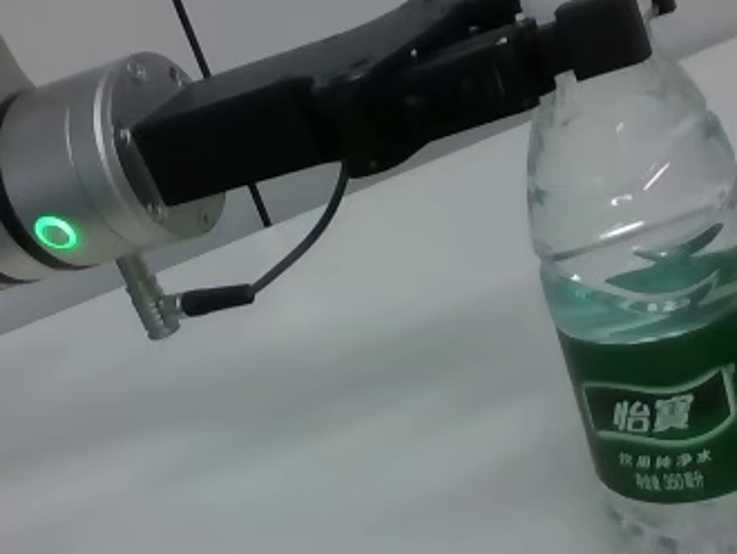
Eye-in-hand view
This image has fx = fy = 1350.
Operator: Estimate the distance that separates point column 369, row 316 and point column 592, row 195. Give it in cm. Format: JSON
Robot: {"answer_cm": 29.4}
Operator: Where along the depth axis is point column 467, row 365, counting from the camera in cm? Format: JSON
Robot: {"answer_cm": 56.2}
Operator: If I drew a straight line from point column 552, row 336 to the upright bottle at pixel column 666, row 376, how long would it be in cm? Format: JSON
Robot: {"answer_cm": 21.1}
Operator: Work out whether point column 572, row 253 or point column 552, row 336 is the more distant one. Format: JSON
Robot: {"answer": "point column 552, row 336"}
Operator: What depth does the camera see the upright bottle at pixel column 666, row 376 at in cm? Format: JSON
Robot: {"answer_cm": 35.0}
Operator: Order point column 197, row 110 and point column 369, row 316 by distance to the camera: which is closest? Format: JSON
Robot: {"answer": "point column 197, row 110"}
